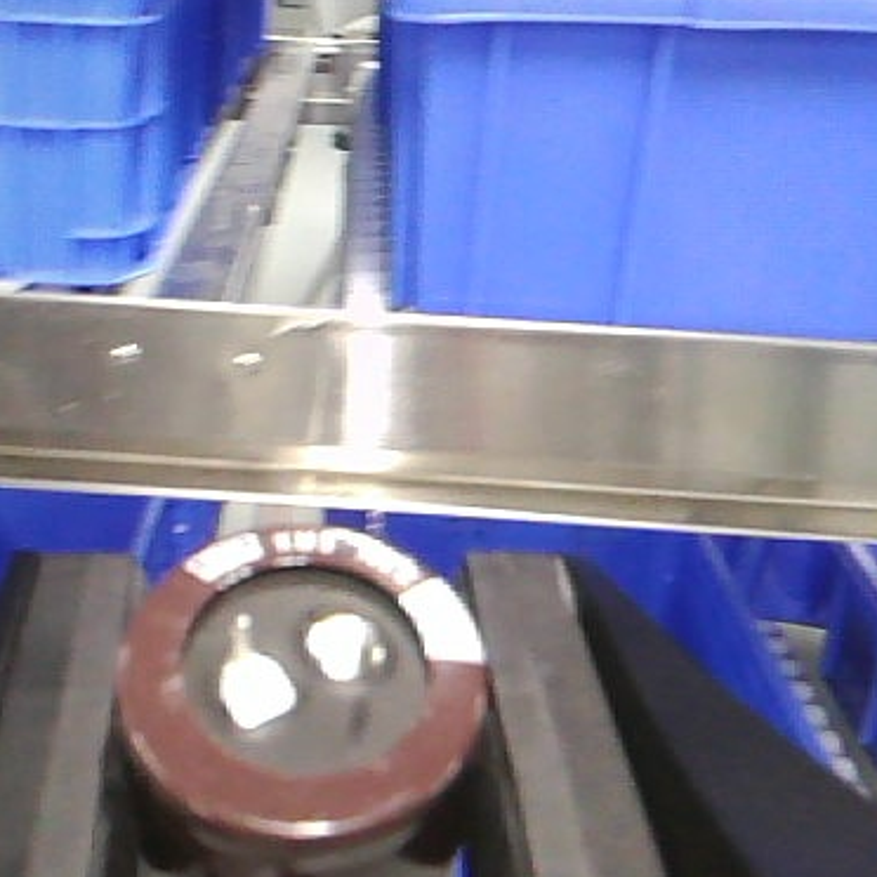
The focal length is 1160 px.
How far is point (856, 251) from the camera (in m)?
0.517
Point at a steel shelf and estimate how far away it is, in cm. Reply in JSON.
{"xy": [298, 411], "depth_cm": 54.2}
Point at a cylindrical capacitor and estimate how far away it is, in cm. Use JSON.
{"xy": [302, 699], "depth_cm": 9.1}
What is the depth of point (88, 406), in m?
0.543
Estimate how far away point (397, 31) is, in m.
0.503
